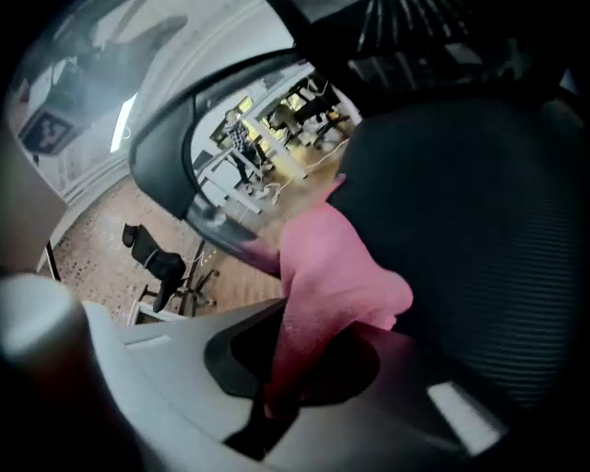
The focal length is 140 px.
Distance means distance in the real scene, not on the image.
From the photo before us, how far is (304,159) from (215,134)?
2458mm

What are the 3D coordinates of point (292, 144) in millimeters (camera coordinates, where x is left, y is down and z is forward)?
(67, -1601, 2299)

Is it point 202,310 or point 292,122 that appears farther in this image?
point 292,122

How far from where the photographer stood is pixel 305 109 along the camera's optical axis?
41.71 inches

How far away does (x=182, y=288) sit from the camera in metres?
1.147

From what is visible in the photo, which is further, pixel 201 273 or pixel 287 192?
pixel 201 273

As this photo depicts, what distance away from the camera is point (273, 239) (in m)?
1.062

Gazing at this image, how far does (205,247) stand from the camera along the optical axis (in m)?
2.437

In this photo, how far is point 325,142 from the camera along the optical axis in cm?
140.3

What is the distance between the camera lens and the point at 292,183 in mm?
1366

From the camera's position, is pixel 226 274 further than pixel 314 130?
No

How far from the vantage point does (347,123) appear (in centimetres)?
134.0

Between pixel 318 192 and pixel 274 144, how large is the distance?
528 mm

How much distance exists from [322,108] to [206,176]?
123.7 cm

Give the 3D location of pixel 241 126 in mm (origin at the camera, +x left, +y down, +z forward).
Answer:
(881, -1707, 1861)

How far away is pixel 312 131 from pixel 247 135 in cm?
113.8

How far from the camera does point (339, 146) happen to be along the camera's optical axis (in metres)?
1.158
